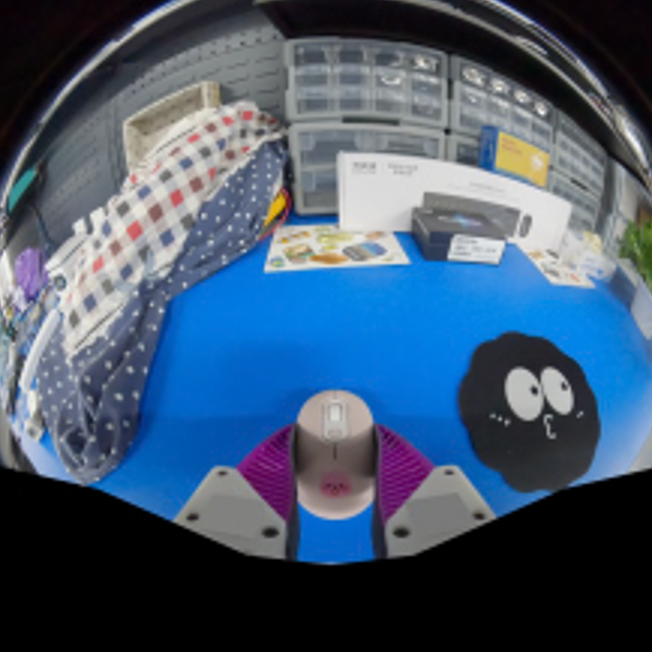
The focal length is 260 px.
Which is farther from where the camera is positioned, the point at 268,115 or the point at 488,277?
the point at 268,115

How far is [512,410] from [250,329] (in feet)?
0.95

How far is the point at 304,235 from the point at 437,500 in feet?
1.43

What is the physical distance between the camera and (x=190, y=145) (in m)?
0.28

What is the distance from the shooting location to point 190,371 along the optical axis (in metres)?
0.25

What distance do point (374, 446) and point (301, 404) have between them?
0.10 m

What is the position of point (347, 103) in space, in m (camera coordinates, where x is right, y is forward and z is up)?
(0.034, 0.329, 0.385)

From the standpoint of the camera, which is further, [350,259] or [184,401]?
[350,259]

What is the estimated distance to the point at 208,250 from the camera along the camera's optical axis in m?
0.35

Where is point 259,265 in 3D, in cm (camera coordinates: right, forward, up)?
(-10.0, 38.2, 9.1)

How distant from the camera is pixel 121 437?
6.83 inches

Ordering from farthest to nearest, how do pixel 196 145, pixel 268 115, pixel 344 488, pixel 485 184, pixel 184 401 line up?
pixel 268 115 → pixel 485 184 → pixel 196 145 → pixel 184 401 → pixel 344 488

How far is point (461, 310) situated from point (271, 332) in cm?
22.9

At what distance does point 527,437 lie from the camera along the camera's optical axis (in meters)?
0.17

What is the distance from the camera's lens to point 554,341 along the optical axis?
0.825ft

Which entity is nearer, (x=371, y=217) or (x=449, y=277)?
(x=449, y=277)

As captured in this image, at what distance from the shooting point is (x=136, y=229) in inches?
9.90

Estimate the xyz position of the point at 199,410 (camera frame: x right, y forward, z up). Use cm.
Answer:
(-11.9, 21.8, -7.9)

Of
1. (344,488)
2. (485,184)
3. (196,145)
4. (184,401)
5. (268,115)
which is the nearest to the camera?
(344,488)

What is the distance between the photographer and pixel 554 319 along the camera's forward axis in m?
0.28

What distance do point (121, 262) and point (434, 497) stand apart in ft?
1.25

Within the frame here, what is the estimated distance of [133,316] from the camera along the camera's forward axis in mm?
262

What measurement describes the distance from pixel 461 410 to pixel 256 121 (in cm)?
55.8
